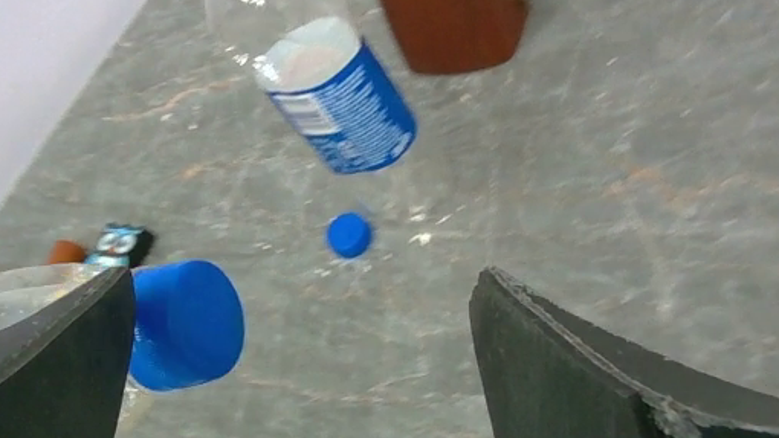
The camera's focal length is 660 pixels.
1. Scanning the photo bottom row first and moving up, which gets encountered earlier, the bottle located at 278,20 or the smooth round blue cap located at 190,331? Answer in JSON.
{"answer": "the smooth round blue cap"}
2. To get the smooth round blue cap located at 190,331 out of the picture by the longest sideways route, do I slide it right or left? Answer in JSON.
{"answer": "right"}
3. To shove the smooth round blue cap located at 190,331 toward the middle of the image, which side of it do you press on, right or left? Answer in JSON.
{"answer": "left"}
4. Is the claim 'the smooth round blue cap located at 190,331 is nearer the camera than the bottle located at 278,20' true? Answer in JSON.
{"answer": "yes"}
